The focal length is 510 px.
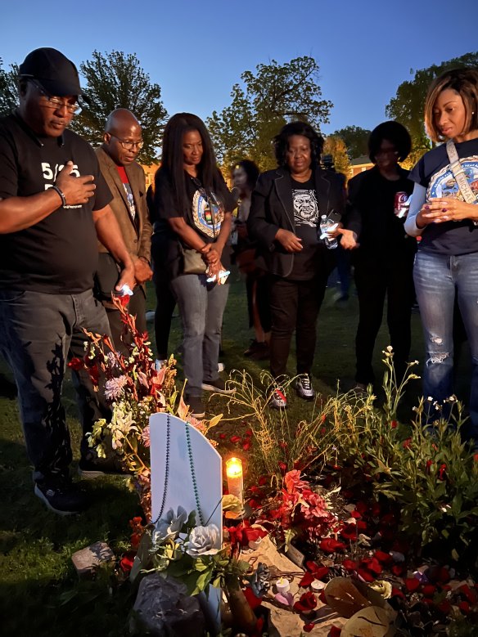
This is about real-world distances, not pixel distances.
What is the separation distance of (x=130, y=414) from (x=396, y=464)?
3.90 feet

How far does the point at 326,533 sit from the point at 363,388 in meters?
2.32

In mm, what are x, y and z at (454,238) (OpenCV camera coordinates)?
(1254, -466, 2943)

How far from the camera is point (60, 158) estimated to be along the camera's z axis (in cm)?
246

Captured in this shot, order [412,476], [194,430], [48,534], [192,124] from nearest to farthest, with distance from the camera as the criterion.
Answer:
[194,430] < [412,476] < [48,534] < [192,124]

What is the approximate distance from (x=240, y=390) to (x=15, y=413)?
1.96 m

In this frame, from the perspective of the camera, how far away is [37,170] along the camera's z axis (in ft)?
7.71

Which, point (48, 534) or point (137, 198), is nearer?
point (48, 534)

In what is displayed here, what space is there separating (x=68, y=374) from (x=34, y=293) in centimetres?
287

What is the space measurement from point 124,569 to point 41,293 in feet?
4.35

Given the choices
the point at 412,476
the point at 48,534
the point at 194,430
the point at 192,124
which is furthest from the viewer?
the point at 192,124

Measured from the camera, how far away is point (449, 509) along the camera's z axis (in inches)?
77.6

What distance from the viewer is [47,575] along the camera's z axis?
2.30 metres

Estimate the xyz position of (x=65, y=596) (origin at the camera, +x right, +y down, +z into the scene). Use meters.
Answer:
(-0.68, 1.09, 1.99)

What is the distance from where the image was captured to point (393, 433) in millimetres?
2424

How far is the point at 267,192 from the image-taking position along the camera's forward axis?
3.99 m

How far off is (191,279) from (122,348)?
2.37 feet

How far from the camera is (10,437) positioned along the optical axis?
3916 millimetres

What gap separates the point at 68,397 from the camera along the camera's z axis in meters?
4.66

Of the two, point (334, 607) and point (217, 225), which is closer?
point (334, 607)

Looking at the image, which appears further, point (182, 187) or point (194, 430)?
point (182, 187)

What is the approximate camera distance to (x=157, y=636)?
1.61 metres

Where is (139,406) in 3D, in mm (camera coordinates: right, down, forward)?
(-414, 368, 2105)
